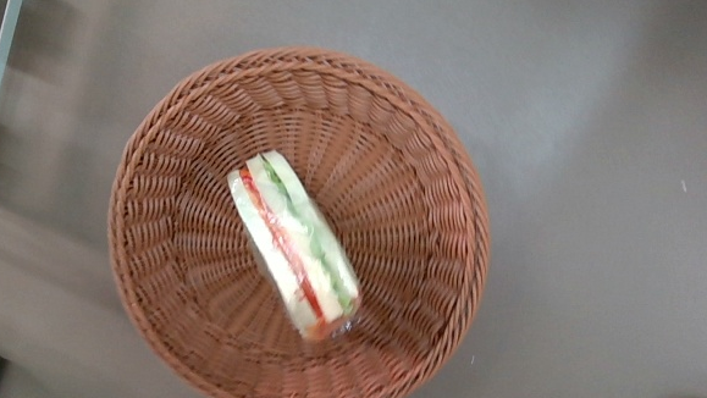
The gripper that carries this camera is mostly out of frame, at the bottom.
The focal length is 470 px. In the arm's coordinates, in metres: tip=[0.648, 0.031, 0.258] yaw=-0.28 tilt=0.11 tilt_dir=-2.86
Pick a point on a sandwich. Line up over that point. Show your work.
Sandwich: pixel (294, 246)
Spot straight below the gripper: (320, 270)
Error right in the picture ≈ -0.018 m
Error up in the picture ≈ 0.012 m
Picture right, in the arm's axes = (cos(yaw), sin(yaw)) = (cos(-0.28), sin(-0.28)) = (0.961, -0.276)
Picture up, in the arm's axes = (-sin(yaw), cos(yaw)) = (0.276, 0.961)
Move = error right × picture right + error up × picture up = -0.018 × (0.961, -0.276) + 0.012 × (0.276, 0.961) = (-0.014, 0.017) m
Goal = tip + move = (0.648, 0.031) + (-0.014, 0.017) = (0.634, 0.048) m
Length of the move = √((-0.014)² + 0.017²) = 0.022 m
Lined up already (within 0.02 m)? 0.022 ≥ 0.02, so no
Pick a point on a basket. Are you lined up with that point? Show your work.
Basket: pixel (171, 159)
Spot straight below the gripper: (320, 270)
Error right in the picture ≈ -0.128 m
Error up in the picture ≈ 0.066 m
Picture right, in the arm's axes = (cos(yaw), sin(yaw)) = (cos(-0.28), sin(-0.28)) = (0.961, -0.276)
Picture up, in the arm's axes = (-sin(yaw), cos(yaw)) = (0.276, 0.961)
Move = error right × picture right + error up × picture up = -0.128 × (0.961, -0.276) + 0.066 × (0.276, 0.961) = (-0.105, 0.099) m
Goal = tip + move = (0.648, 0.031) + (-0.105, 0.099) = (0.543, 0.130) m
Length of the move = √((-0.105)² + 0.099²) = 0.144 m
Lined up (within 0.02 m)? 0.144 ≥ 0.02, so no
